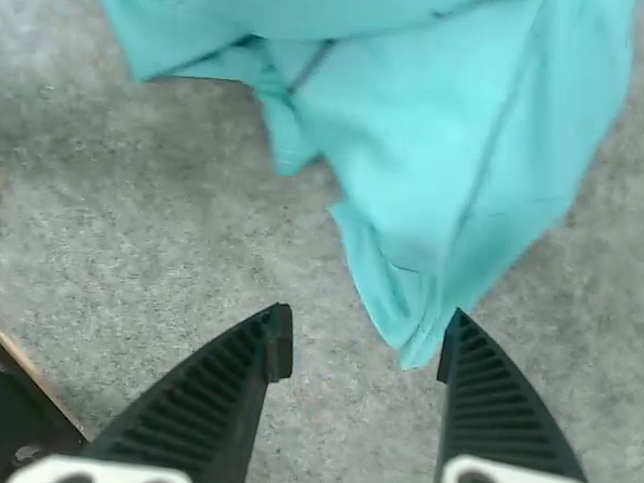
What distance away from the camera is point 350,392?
25.6cm

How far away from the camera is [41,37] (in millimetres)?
188

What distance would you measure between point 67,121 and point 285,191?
0.305ft

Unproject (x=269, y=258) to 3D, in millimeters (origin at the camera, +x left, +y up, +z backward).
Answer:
(24, -8, -226)

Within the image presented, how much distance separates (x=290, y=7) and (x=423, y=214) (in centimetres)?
9.4

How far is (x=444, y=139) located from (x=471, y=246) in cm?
5.2

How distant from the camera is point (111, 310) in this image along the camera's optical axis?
0.234 metres

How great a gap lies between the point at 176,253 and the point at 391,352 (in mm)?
116

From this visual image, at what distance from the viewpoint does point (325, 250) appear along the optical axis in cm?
22.5

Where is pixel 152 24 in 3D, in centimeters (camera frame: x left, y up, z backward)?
(6.4, 8.2, -18.5)

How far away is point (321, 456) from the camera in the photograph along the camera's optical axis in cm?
27.1

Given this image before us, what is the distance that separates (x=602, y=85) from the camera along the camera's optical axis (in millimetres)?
192

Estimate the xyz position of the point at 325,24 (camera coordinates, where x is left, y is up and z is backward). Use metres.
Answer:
(-0.001, 0.079, -0.178)

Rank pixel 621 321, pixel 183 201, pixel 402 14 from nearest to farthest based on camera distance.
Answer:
pixel 402 14 → pixel 183 201 → pixel 621 321

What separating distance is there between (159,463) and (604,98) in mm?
204

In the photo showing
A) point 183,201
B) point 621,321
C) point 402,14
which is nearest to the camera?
point 402,14

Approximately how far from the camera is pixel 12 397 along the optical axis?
24.5 centimetres

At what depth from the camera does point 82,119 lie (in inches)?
7.89

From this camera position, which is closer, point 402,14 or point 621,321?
point 402,14

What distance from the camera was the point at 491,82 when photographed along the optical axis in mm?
184

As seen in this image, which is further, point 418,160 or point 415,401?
point 415,401

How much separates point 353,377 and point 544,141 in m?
0.144

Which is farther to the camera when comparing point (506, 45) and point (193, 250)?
point (193, 250)
